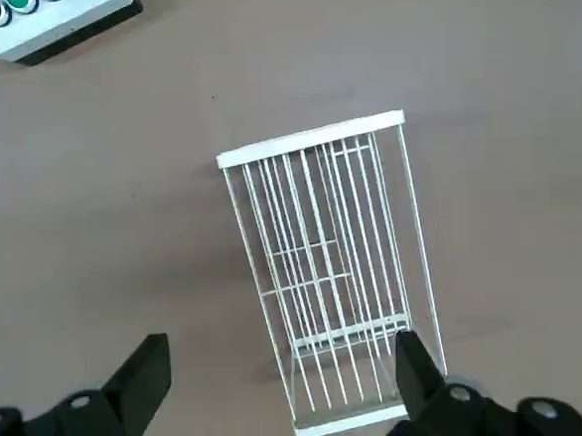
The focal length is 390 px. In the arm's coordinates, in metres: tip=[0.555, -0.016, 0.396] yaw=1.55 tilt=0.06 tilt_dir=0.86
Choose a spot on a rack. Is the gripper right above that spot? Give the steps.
Rack: at (326, 267)
Going straight down, the gripper lands at: (289, 197)
Error right in the image: about 0.050 m
Error up in the image: about -0.103 m
Image right, in the arm's axes = (cos(yaw), sin(yaw)) = (cos(1.55), sin(1.55)) = (0.021, 1.000)
Image up, in the arm's axes = (-sin(yaw), cos(yaw)) = (-1.000, 0.021)
Move = error right * image right + error up * image up = 0.050 * (0.021, 1.000) + (-0.103) * (-1.000, 0.021) = (0.104, 0.048) m
New position = tip + move = (0.555, -0.016) + (0.104, 0.048) = (0.659, 0.032) m
Distance to move = sqrt(0.104^2 + 0.048^2) = 0.115 m
Lined up (within 0.02 m)? 0.115 >= 0.02, so no
